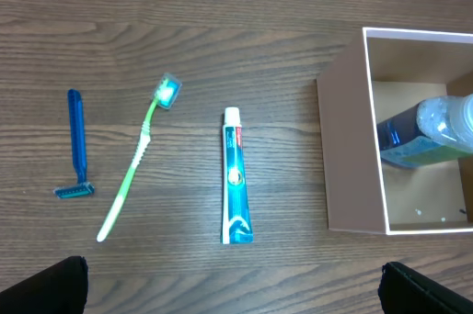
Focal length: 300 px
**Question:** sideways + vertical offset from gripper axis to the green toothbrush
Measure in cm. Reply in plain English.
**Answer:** It needs 7.1 cm left and 0.8 cm up.

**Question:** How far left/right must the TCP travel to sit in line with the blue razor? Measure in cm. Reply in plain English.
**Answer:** 14.8 cm left to line up with the blue razor.

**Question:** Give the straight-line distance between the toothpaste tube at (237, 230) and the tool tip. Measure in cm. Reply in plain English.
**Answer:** The gap is 21.7 cm.

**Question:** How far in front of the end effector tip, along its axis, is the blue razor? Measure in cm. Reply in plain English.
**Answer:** 18.0 cm ahead.

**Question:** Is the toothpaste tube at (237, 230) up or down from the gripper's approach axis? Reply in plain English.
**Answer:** For pointing at the toothpaste tube at (237, 230), the required vertical shift in the gripper frame is down.

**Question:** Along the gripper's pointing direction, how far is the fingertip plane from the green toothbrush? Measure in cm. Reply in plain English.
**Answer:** Around 26.0 cm forward.

